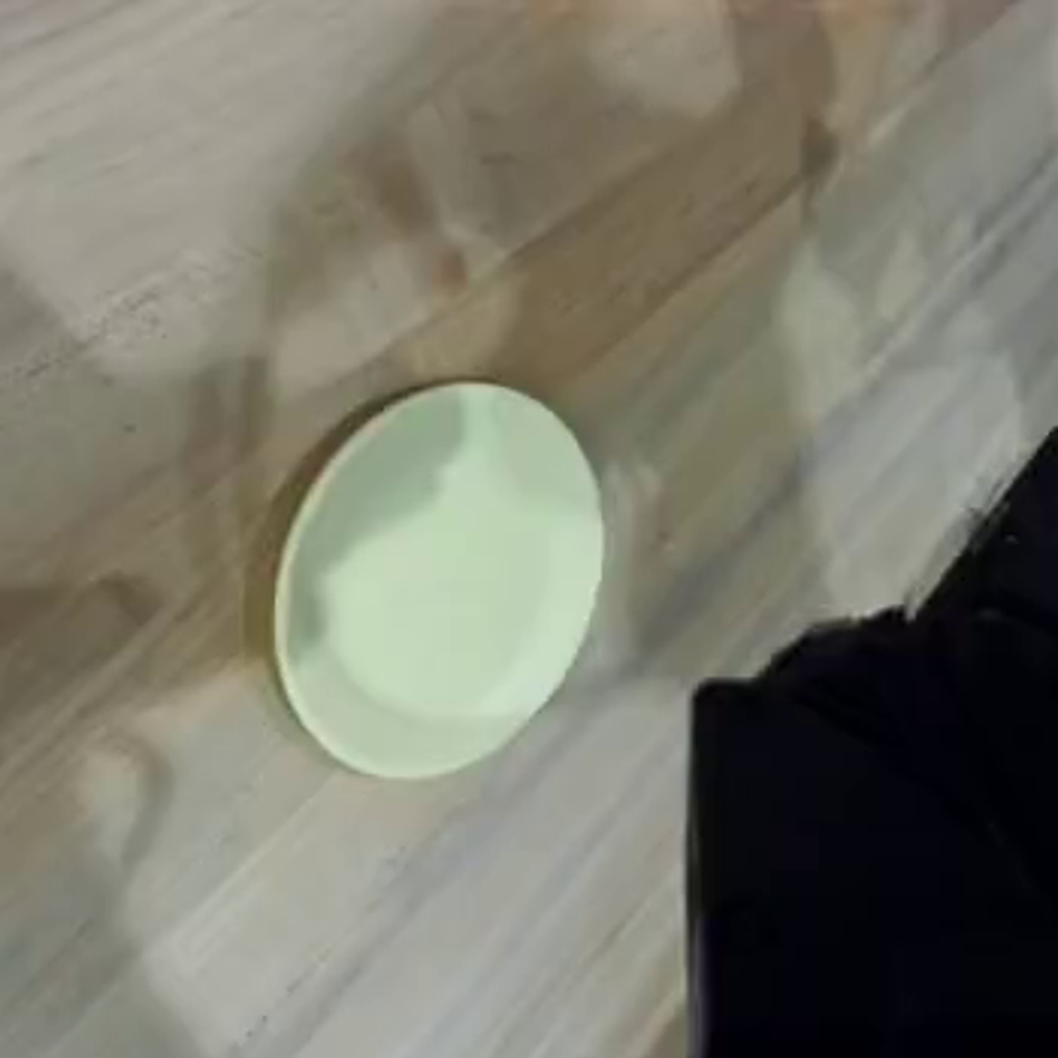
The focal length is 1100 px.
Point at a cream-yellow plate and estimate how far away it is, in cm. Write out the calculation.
Position in the image: (448, 533)
Edges: (346, 763), (527, 401)
Span in the image = sqrt((527 - 346)^2 + (763 - 401)^2) = 405 px
Real span ≈ 11.4 cm
Distance = focal length * real span / span in the image = 1100 * 11.4 / 405 = 31.0 cm
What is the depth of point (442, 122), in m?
0.28
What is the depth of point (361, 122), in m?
0.27
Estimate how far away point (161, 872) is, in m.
0.27
